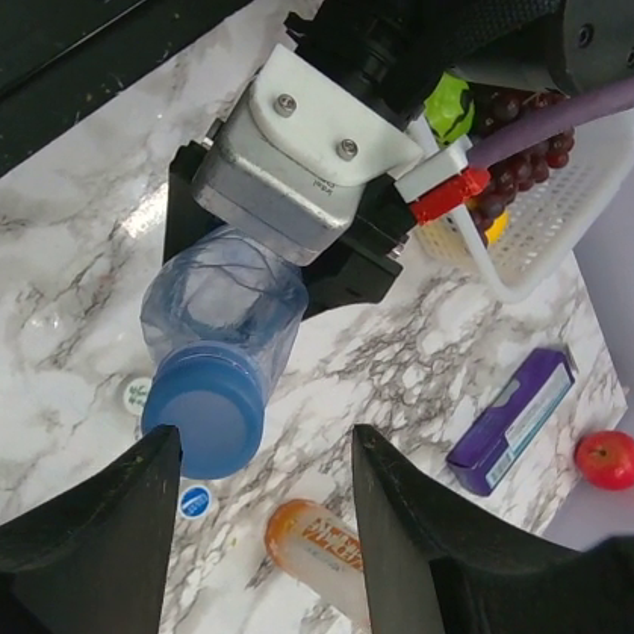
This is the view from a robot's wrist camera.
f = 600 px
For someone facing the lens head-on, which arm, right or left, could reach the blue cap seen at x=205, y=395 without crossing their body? right
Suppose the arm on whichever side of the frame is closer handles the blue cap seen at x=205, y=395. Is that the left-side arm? yes
